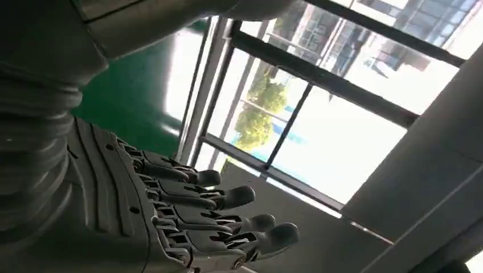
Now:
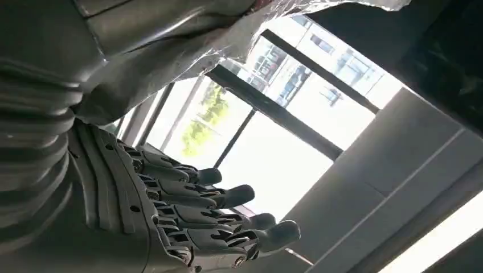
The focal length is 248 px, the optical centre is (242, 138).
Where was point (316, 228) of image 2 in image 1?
[395, 205]
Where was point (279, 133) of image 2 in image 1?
[339, 107]
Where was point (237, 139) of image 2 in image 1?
[295, 120]
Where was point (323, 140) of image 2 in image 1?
[392, 106]
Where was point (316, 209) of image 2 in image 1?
[392, 183]
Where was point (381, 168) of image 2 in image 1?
[472, 128]
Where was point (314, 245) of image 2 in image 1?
[394, 223]
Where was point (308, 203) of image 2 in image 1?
[382, 178]
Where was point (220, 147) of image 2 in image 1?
[277, 130]
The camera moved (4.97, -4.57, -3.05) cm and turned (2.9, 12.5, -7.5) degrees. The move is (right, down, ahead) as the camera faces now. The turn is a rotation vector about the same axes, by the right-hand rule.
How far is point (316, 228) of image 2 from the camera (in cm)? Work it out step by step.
Match in image 1: (395, 205)
Lens distortion: small
With the camera's turn undone = (395, 205) rotated by (-2.9, -12.5, 7.5) degrees = (320, 226)
Disparity in x = 320 - 316 = 4 px, too small to triangulate
Estimated depth ~ 304.7 cm
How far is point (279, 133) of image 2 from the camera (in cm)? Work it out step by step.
Match in image 1: (339, 107)
Lens distortion: small
With the camera's turn undone = (339, 107) rotated by (-2.9, -12.5, 7.5) degrees = (283, 130)
Disparity in x = 283 - 279 = 4 px, too small to triangulate
Estimated depth ~ 303.9 cm
